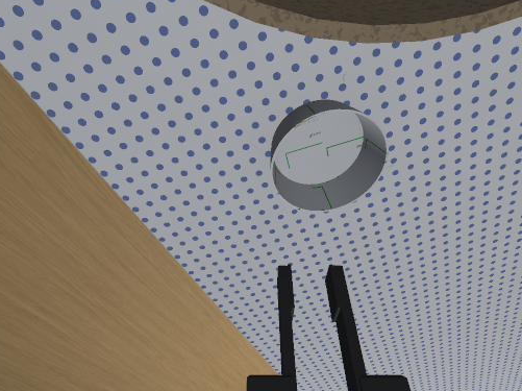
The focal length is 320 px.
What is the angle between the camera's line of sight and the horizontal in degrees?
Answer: 52
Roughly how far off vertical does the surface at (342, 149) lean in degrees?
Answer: 90
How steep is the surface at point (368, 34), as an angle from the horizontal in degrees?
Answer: 0
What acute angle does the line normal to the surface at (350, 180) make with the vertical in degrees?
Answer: 80
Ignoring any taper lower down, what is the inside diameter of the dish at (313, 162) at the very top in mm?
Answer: 78
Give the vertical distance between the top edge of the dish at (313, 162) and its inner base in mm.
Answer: 28
